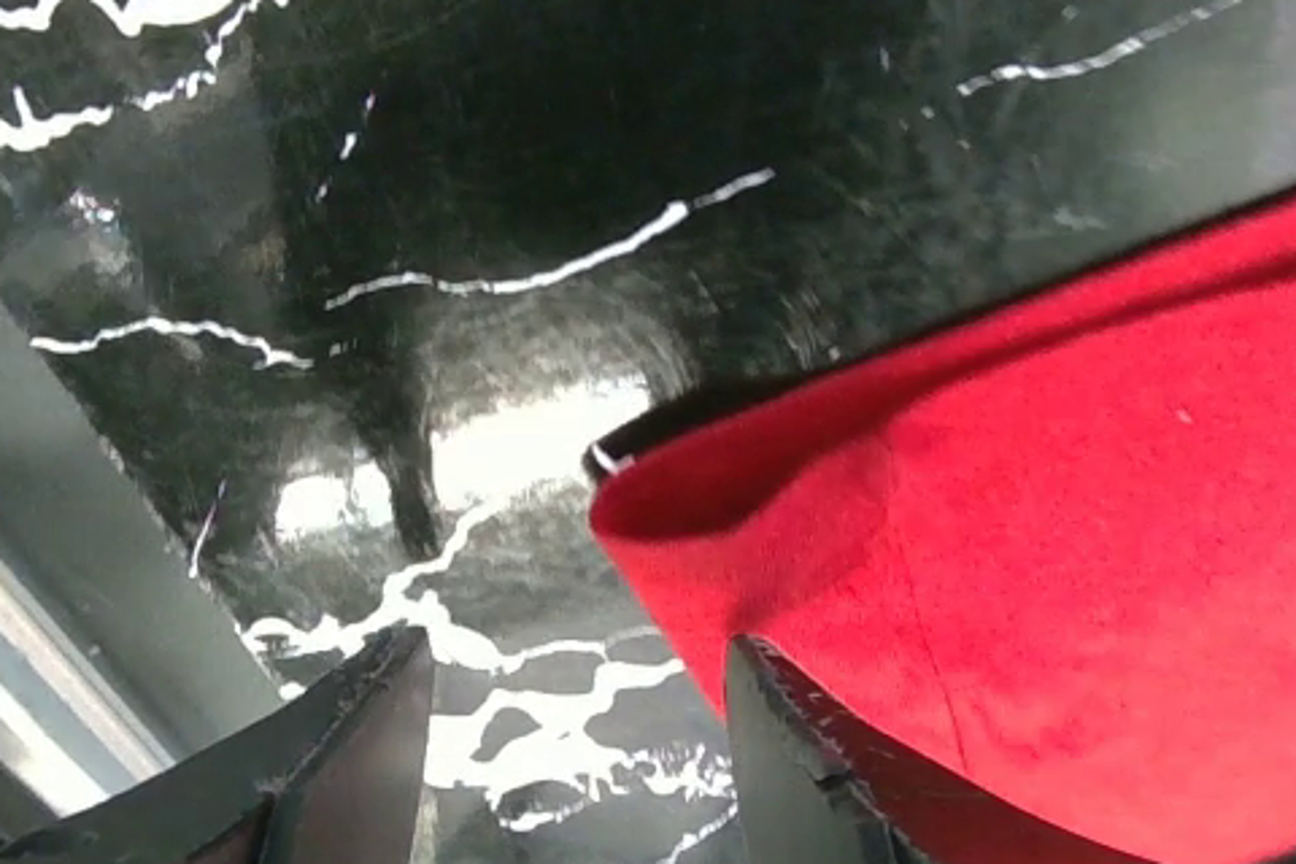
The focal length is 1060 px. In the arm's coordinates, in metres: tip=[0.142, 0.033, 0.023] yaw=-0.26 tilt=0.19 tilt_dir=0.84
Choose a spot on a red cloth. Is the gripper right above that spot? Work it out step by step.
Red cloth: at (1105, 541)
Spot straight below the gripper: (568, 583)
Offset right in the picture ≈ 0.082 m
Offset up in the picture ≈ 0.005 m
Picture right, in the arm's axes = (cos(yaw), sin(yaw)) = (cos(-0.26), sin(-0.26)) = (0.966, -0.257)
Picture up, in the arm's axes = (-sin(yaw), cos(yaw)) = (0.257, 0.966)
Move = offset right · picture right + offset up · picture up = 0.082 · (0.966, -0.257) + 0.005 · (0.257, 0.966) = (0.080, -0.016) m
New position = tip + move = (0.142, 0.033) + (0.080, -0.016) = (0.222, 0.017) m
Distance to move = √(0.080² + (-0.016)²) = 0.082 m
Lined up (within 0.02 m)? 0.082 ≥ 0.02, so no
